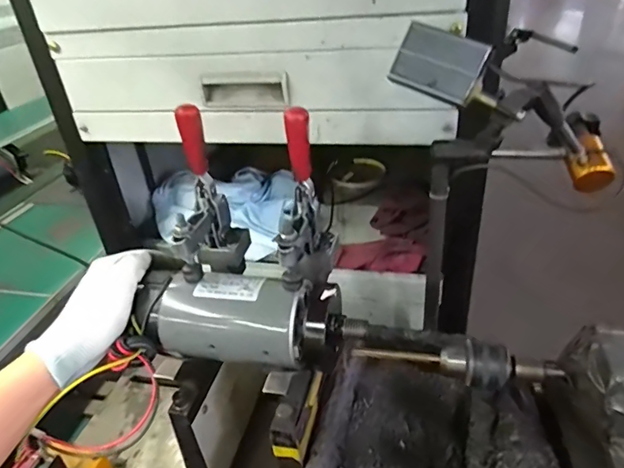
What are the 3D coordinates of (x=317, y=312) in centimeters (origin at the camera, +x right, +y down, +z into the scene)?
(0.5, 6.6, 39.0)

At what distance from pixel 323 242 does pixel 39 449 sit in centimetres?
35.3

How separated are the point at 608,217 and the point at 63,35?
7.656ft

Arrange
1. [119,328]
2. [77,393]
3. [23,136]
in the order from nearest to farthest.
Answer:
[119,328] < [77,393] < [23,136]

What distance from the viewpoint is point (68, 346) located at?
381 mm

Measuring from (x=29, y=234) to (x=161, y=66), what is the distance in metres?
0.76

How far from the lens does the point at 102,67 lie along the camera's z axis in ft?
1.87

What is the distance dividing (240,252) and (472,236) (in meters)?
0.30

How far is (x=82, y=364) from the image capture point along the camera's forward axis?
0.39m

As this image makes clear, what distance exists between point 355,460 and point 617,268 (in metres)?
2.14

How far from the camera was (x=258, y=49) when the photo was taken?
51.4 cm

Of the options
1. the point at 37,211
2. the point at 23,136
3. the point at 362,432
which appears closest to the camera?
the point at 362,432

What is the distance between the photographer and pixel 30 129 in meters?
1.81

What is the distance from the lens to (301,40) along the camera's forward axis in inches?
19.51

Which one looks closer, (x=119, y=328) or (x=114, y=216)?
(x=119, y=328)

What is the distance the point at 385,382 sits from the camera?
52.0 centimetres

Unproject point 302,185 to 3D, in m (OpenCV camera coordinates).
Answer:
(-0.009, -0.044, 0.413)

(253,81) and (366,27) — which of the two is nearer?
(366,27)

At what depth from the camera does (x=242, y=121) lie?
568 mm

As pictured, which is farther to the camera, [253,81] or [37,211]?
[37,211]

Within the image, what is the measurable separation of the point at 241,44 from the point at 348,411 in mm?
419

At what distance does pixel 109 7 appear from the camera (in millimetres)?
528

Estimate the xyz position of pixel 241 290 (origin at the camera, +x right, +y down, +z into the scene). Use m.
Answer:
(-0.063, 0.050, 0.410)
